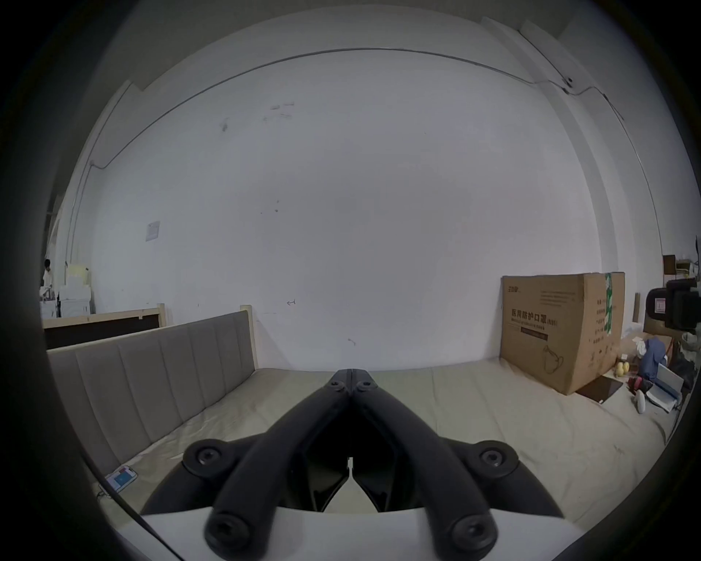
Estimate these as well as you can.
In this photo, does the surface at (215, 327) lie less than 200 centimetres from the point the shot was taken from? Yes or no?
yes
Report the depth value at the surface at (466, 403). Answer in centimeters.
~61.8 centimetres
does the surface at (241, 216) exceed 50 centimetres in distance from the camera
Yes or no?
yes
What distance separates the surface at (340, 249) from the surface at (466, 403)? Answer in centimeters.
~92.8 centimetres
If I'm looking through this camera, how far away is the surface at (439, 275)? Answer in centimeters.
~105.4 centimetres
Estimate the distance that separates the surface at (246, 267) and the surface at (241, 216). Answer in centimeters.
~32.5 centimetres
What's the z-distance of the surface at (340, 249) from the camera? Answer in centimeters.
~108.9 centimetres
